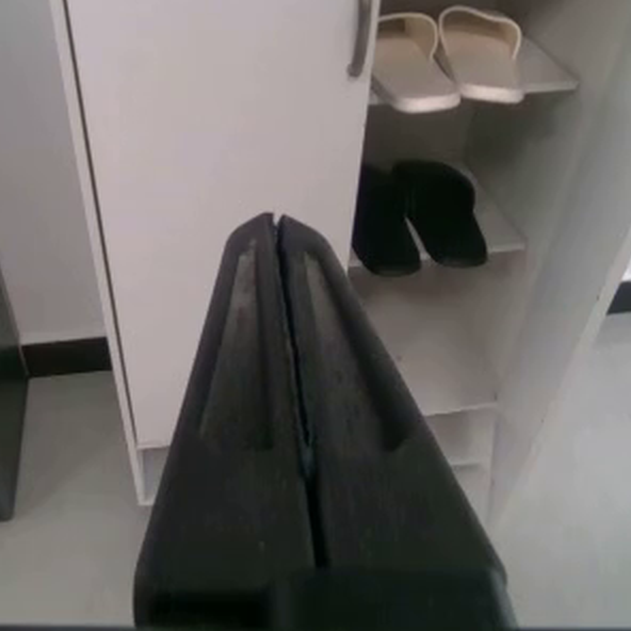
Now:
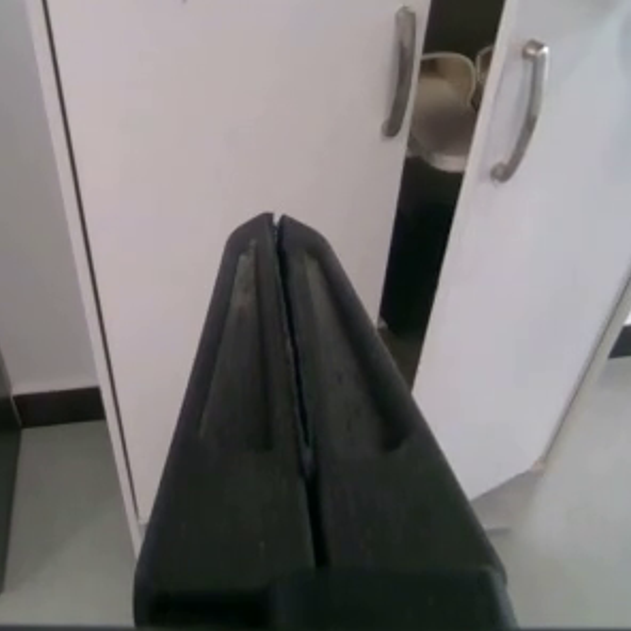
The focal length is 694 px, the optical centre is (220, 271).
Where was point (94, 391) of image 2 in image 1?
[101, 340]
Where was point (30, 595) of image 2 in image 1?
[39, 520]
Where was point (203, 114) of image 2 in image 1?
[193, 56]
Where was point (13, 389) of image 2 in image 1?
[22, 339]
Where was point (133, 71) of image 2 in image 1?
[132, 17]
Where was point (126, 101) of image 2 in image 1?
[127, 43]
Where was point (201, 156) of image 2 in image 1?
[191, 95]
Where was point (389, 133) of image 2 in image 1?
[352, 73]
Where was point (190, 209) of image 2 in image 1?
[183, 144]
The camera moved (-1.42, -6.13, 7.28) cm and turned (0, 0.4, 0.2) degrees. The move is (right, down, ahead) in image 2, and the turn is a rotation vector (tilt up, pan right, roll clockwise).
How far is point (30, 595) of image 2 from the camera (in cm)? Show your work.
In image 1: (39, 520)
Lens distortion: small
Corrected for the turn = (39, 520) rotated by (0, -0.4, -0.2) degrees = (35, 521)
Parallax in y = 521 - 595 = -74 px
Pixels from centre = 521 - 271 = 250 px
Depth = (focal length * move down - pixels from centre * move ahead) / parallax = (694 * (-6.13) - 250 * 7.28) / (-74) = (-4254.22 - 1820) / (-74) = -6074.22 / (-74) = 82.1 cm
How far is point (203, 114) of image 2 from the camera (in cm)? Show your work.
In image 1: (193, 56)
Lens distortion: small
Corrected for the turn = (193, 56) rotated by (0, -0.4, -0.2) degrees = (187, 56)
Parallax in y = 56 - 114 = -58 px
Pixels from centre = 56 - 271 = -215 px
Depth = (focal length * move down - pixels from centre * move ahead) / parallax = (694 * (-6.13) - (-215) * 7.28) / (-58) = (-4254.22 - (-1565.2)) / (-58) = -2689.02 / (-58) = 46.4 cm
